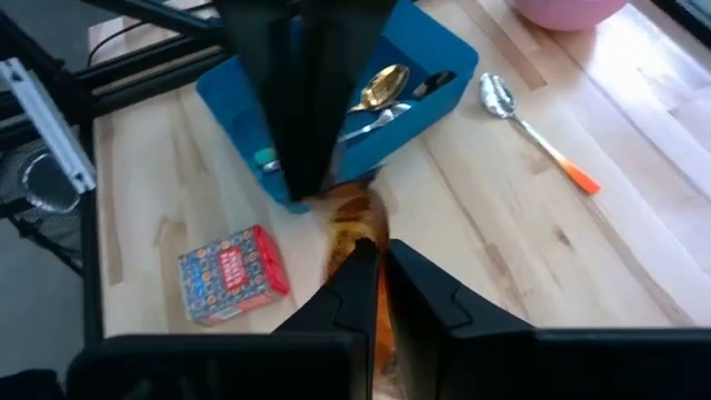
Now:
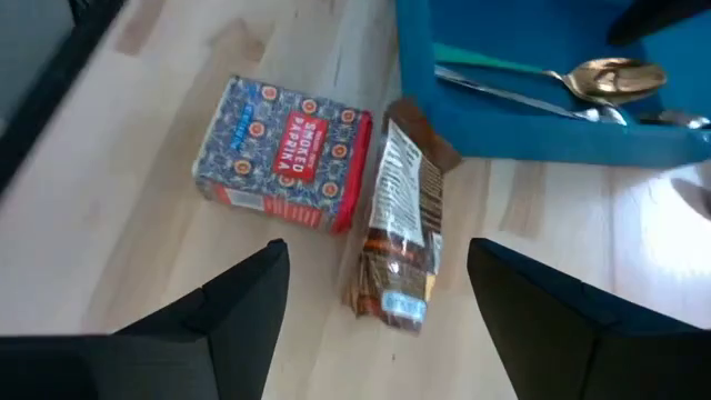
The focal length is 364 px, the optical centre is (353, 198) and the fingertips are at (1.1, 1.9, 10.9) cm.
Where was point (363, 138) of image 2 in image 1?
[261, 240]
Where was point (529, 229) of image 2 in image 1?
[394, 207]
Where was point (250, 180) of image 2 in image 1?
[218, 303]
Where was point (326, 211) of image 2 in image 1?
[264, 291]
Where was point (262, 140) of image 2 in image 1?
[213, 279]
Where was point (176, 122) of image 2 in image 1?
[166, 301]
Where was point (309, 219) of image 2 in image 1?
[264, 299]
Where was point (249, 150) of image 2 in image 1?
[209, 289]
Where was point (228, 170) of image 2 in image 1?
[205, 306]
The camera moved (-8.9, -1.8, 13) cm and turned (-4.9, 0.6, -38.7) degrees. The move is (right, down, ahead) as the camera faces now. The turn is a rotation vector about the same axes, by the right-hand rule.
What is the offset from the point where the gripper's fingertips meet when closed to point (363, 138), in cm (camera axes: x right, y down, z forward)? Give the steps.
In image 1: (261, 240)
Lens distortion: small
With the camera's turn undone = (261, 240) rotated by (4.9, -0.6, 38.7) degrees = (261, 143)
Disparity in x = 261 - 363 = -102 px
Pixels from centre = 261 - 353 = -92 px
Depth = (focal length × move right - pixels from centre × move ahead) / disparity = (364 × (-8.9) - (-92) × 13) / (-102) = (-3239.6 - (-1196)) / (-102) = -2043.6 / (-102) = 20.0 cm
Right of the camera = (x - centre x) × depth / focal length = (363 - 353) × 20.0 / 364 = 0.5 cm
Down from the camera = (y - centre y) × depth / focal length = (138 - 198) × 20.0 / 364 = -3.3 cm
Offset = (right, down, depth) - fingertips = (0.5, -3.3, 20.0) - (1.1, 1.9, 10.9) = (-0.6, -5.2, 9.1) cm
If I closed now, would that point be between the fingertips? no
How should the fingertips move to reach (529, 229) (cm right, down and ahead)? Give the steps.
In image 1: (394, 207)
Lens distortion: small
With the camera's turn undone = (394, 207) rotated by (4.9, -0.6, 38.7) degrees = (386, 201)
Disparity in x = 386 - 529 = -143 px
Pixels from centre = 386 - 353 = 33 px
Depth = (focal length × move right - pixels from centre × move ahead) / disparity = (364 × (-8.9) - 33 × 13) / (-143) = (-3239.6 - 429) / (-143) = -3668.6 / (-143) = 25.7 cm
Right of the camera ≈ 12.6 cm
Down from the camera ≈ 2.2 cm
Offset = (right, down, depth) - fingertips = (12.6, 2.2, 25.7) - (1.1, 1.9, 10.9) = (11.5, 0.3, 14.8) cm
If I closed now, would that point be between the fingertips? no
